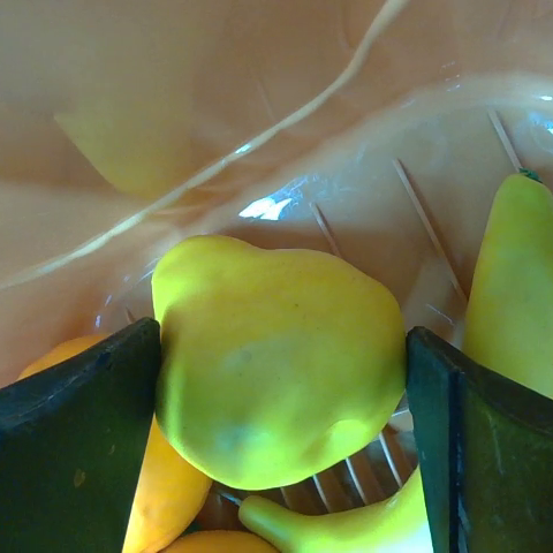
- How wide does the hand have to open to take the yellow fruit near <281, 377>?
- Something like 0.063 m.
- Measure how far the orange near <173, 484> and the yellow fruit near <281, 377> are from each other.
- ~0.072 m
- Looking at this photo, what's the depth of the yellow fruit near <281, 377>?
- About 0.118 m from the camera.
